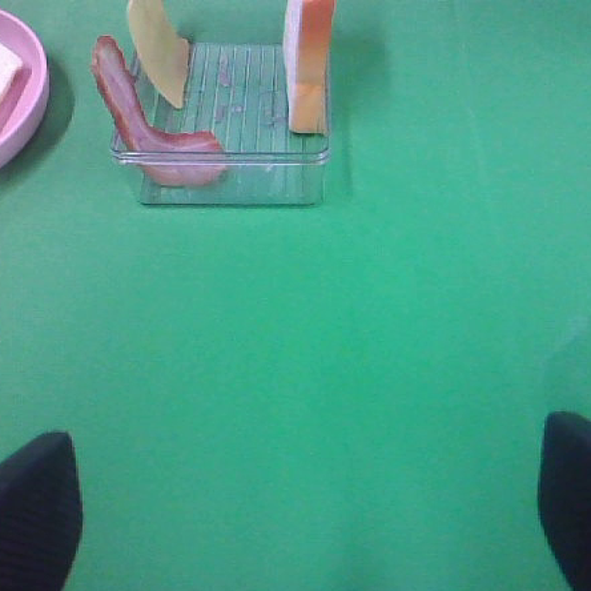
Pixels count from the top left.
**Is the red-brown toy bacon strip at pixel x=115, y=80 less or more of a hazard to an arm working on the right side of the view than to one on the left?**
less

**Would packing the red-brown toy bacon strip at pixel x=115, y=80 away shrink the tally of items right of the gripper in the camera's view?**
no

